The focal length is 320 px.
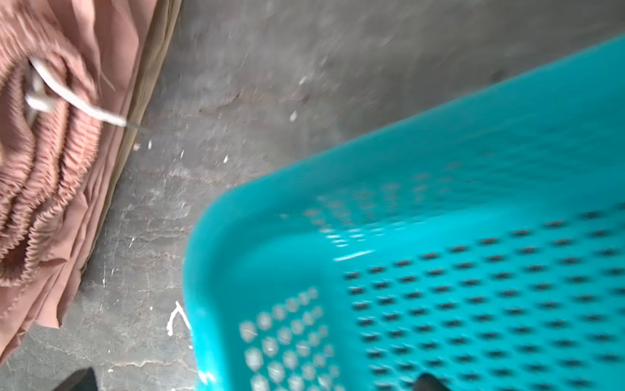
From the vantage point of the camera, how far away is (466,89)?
0.208 m

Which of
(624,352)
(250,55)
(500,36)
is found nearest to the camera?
(624,352)

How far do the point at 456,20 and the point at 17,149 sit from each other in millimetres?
265

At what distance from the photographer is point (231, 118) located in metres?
0.235

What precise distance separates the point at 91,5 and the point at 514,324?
0.936 ft

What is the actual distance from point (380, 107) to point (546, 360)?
155 millimetres

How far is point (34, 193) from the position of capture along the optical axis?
171mm

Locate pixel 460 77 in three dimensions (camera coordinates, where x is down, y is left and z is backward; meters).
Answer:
(-0.064, -0.084, -0.209)

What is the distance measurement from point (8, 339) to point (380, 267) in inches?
9.92

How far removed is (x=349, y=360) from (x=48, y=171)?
21.1 centimetres

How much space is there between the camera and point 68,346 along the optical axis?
0.247 metres

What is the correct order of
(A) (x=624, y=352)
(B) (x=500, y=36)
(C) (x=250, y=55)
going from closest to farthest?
(A) (x=624, y=352), (B) (x=500, y=36), (C) (x=250, y=55)

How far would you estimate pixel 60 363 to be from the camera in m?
0.248

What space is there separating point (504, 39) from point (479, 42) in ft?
0.040

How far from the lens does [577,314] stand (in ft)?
0.616

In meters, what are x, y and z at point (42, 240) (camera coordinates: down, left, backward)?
(0.027, 0.175, -0.183)

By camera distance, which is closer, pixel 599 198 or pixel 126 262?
pixel 599 198

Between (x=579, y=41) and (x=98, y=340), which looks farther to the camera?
(x=98, y=340)

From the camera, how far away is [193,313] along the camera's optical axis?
0.368 ft

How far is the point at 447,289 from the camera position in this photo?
19.9 cm

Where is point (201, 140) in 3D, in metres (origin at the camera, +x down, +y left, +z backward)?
(-0.039, 0.087, -0.238)

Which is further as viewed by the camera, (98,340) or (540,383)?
(98,340)

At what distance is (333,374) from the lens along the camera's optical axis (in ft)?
0.596
